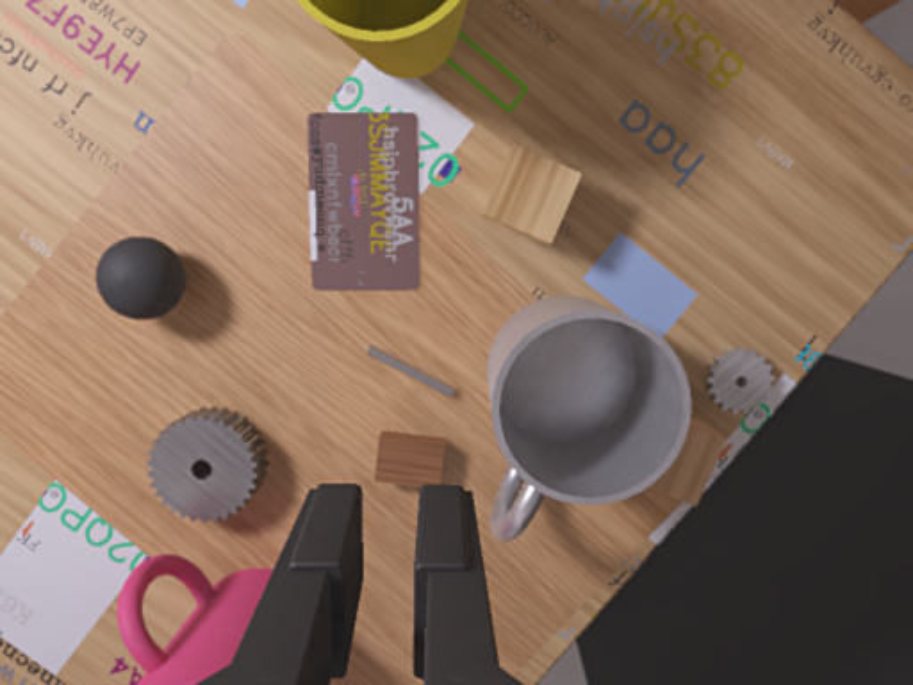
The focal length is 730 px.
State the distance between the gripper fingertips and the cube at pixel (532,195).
207 mm

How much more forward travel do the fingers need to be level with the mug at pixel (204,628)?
142 mm

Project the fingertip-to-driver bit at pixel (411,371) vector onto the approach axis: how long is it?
210 mm

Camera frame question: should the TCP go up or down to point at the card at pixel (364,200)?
Up

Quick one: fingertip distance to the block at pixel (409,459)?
210 mm

